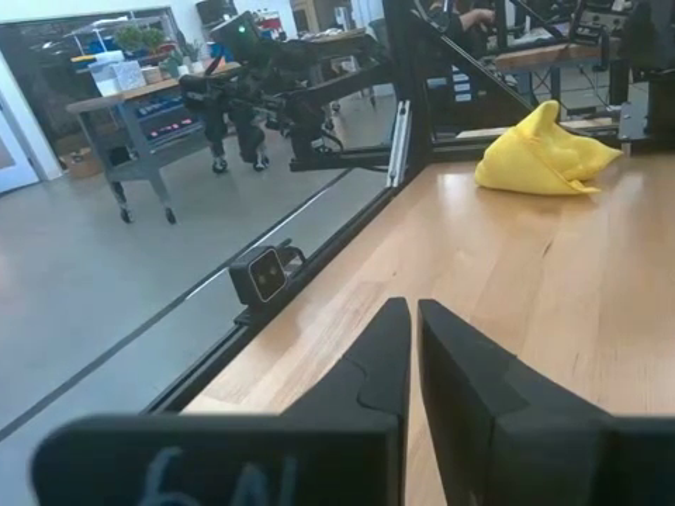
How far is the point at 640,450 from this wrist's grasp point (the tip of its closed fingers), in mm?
73

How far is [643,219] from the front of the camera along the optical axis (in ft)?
1.480

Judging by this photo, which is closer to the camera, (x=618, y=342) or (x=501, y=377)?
(x=501, y=377)

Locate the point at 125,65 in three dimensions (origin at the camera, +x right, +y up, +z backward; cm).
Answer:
(-158.8, 141.3, -350.8)

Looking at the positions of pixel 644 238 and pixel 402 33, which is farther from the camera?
pixel 402 33

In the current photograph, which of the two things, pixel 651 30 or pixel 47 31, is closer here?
pixel 651 30

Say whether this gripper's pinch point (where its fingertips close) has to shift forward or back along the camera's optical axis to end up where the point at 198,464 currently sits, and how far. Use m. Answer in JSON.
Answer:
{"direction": "back", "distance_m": 0.073}

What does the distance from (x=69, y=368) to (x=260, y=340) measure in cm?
174.3

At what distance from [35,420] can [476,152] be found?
163.1 cm

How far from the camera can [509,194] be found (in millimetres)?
591

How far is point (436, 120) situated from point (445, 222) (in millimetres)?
298

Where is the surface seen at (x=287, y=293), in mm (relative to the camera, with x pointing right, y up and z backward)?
(-51, -42, -479)

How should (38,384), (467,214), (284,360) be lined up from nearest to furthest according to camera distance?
1. (284,360)
2. (467,214)
3. (38,384)

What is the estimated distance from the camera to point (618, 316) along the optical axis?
1.100 feet

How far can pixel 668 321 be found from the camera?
318 mm

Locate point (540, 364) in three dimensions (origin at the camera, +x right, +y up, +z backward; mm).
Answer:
(144, -79, -313)

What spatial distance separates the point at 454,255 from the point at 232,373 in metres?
0.252

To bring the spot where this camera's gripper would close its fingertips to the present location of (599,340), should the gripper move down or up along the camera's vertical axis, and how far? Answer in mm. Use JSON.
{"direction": "down", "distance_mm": 45}

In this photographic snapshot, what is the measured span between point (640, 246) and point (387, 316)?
1.373 ft

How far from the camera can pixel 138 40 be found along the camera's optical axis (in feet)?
12.649

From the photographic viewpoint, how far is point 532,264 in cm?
42.7

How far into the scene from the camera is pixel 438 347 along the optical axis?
0.087 m

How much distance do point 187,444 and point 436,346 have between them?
0.061m

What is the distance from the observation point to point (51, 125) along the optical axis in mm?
4716

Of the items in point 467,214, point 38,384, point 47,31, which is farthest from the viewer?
point 47,31

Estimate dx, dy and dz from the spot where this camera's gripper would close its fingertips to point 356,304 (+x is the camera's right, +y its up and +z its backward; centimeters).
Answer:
(0.2, -3.1, -33.3)

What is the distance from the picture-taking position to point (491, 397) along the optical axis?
0.065 m
